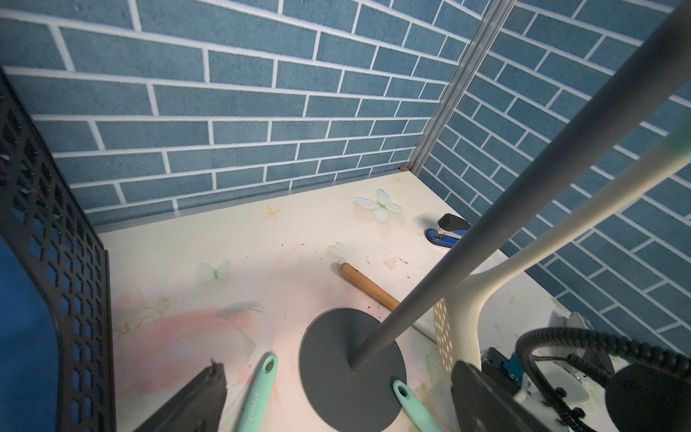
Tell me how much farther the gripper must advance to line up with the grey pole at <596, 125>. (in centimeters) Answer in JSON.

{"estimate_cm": 4.0}

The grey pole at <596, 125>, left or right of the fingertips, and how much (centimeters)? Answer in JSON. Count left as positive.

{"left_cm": -10.2}

